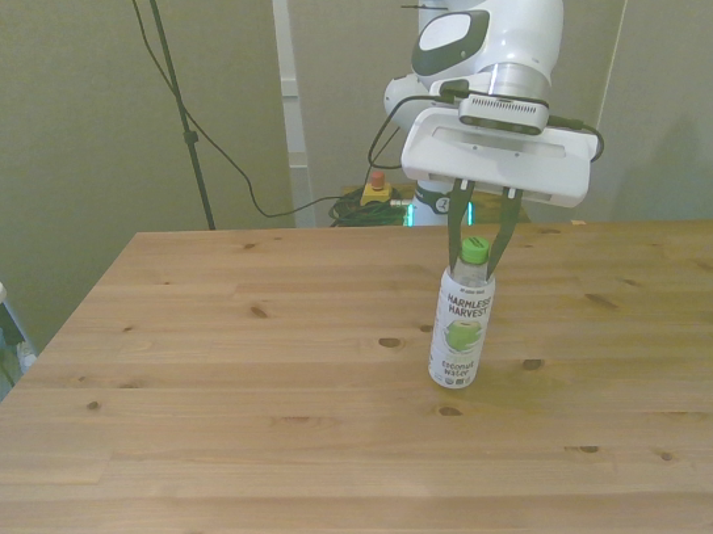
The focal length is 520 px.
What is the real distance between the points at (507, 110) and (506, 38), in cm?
8.4
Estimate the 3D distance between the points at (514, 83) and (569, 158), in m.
0.097
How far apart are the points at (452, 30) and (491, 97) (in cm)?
11.0
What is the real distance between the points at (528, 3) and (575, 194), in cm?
21.9
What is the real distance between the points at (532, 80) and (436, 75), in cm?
12.0
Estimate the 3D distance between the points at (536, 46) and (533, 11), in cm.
4.0
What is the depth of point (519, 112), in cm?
54.5
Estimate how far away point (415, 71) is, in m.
0.635
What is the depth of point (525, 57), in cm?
54.9
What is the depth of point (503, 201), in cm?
54.5
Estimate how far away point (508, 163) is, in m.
0.547
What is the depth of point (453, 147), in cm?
56.3
